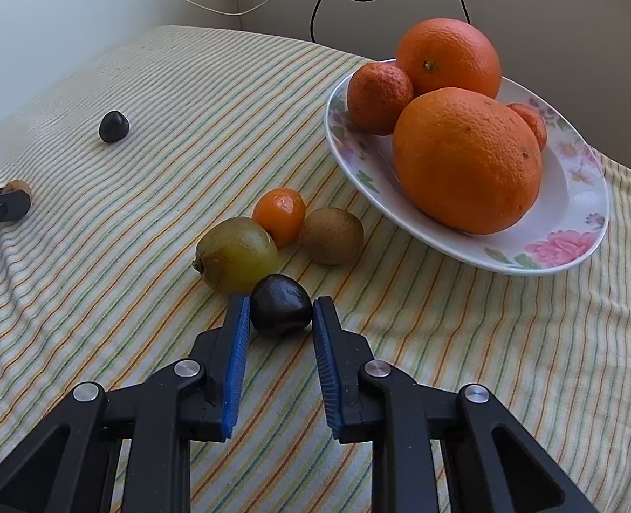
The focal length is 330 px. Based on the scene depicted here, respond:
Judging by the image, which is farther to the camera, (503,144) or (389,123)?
(389,123)

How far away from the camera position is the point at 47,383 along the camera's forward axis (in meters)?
0.11

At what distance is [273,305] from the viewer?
0.12 metres

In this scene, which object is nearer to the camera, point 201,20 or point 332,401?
point 332,401

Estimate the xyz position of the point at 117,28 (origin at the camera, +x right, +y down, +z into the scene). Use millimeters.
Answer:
(-263, -307, 310)

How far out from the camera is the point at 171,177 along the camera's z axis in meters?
0.18

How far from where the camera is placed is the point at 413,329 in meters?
0.13

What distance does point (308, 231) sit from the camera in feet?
0.46

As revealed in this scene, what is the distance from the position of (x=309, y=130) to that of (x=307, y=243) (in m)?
0.10

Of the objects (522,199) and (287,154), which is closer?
(522,199)

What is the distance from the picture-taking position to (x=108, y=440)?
0.06m

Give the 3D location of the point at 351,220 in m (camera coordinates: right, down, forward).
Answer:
(0.015, -0.015, 0.139)

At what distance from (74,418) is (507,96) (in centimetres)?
28.1

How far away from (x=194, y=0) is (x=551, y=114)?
51.6 cm

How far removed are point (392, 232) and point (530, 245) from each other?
69 mm

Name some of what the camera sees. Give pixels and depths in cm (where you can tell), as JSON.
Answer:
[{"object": "brown kiwi", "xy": [333, 234], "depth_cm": 13.6}, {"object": "green kiwi", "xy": [238, 254], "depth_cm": 12.4}, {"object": "dark plum", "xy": [279, 305], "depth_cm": 11.9}, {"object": "flowered plate", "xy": [567, 226]}, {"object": "small tangerine", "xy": [279, 214], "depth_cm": 14.4}]

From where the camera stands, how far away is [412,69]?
150mm

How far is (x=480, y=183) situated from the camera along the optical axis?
0.366 feet
